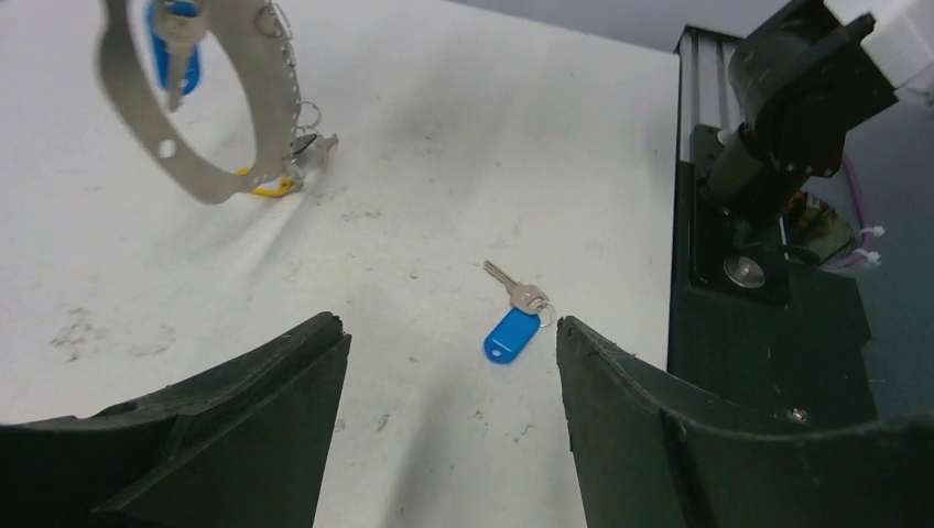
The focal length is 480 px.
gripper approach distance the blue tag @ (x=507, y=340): 0.075 metres
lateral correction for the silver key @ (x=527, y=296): Right
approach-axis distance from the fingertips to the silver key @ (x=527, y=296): 0.111 metres
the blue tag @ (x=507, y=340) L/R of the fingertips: Right
